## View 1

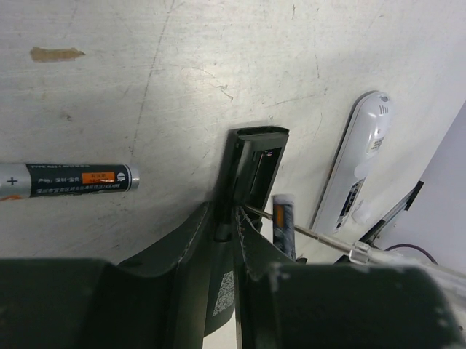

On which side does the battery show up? Left.
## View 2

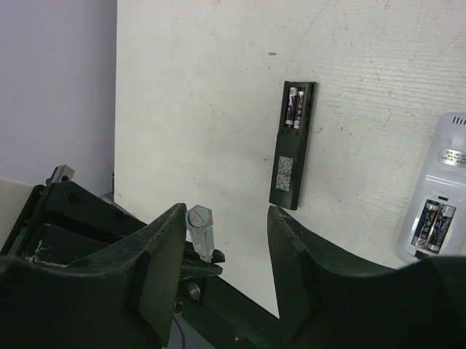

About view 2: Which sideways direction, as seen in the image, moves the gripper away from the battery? Left.
